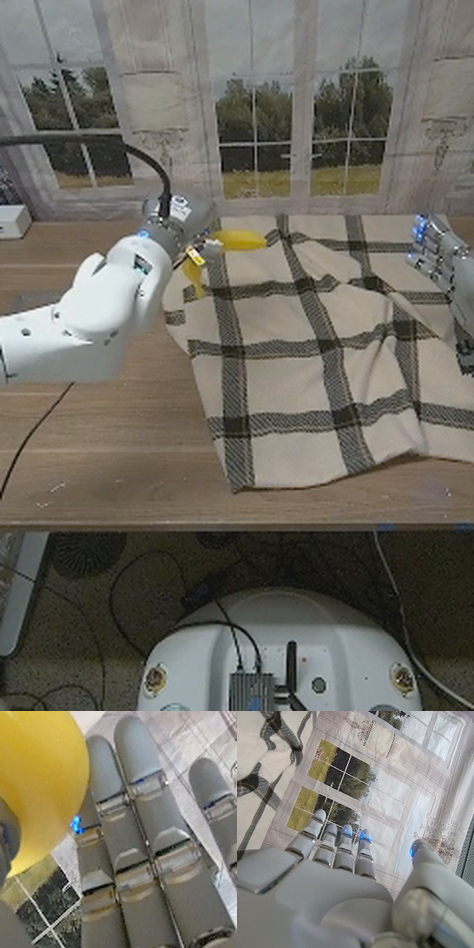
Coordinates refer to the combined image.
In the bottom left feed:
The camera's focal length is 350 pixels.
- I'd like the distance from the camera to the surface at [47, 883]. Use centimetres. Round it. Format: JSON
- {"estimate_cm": 54}
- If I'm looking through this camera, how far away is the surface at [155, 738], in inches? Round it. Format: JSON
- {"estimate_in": 19}
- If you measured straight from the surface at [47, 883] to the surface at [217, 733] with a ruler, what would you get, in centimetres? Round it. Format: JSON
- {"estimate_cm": 31}
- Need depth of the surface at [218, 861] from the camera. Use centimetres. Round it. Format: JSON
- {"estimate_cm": 45}
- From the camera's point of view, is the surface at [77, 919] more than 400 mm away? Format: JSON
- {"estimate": true}
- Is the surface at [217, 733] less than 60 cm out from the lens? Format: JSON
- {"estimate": true}
